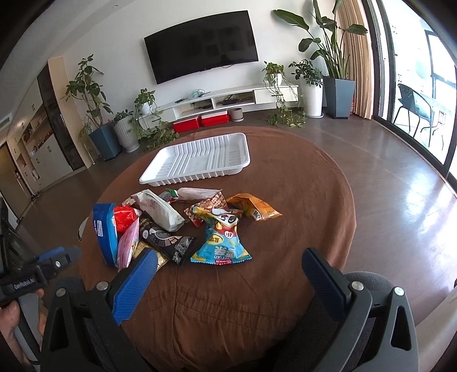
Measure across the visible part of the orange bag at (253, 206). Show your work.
Real span: about 3.1 cm
Edge pixels: (248, 217), (258, 198)
Span in the image = sqrt((258 - 248)^2 + (217 - 198)^2) = 21 px
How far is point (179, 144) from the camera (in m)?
0.57
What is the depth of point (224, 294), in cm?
18.2
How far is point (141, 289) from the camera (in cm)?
7.8
